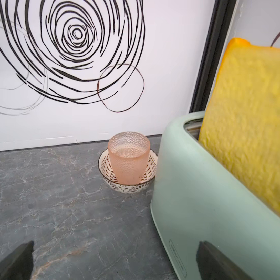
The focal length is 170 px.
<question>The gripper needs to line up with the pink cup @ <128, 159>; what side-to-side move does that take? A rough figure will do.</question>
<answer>right: 17 millimeters</answer>
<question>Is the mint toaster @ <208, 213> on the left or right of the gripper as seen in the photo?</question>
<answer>right</answer>
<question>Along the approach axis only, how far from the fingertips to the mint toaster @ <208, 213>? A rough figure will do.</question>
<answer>42 millimeters</answer>
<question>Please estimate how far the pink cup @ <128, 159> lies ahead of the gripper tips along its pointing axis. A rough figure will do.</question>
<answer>177 millimeters</answer>
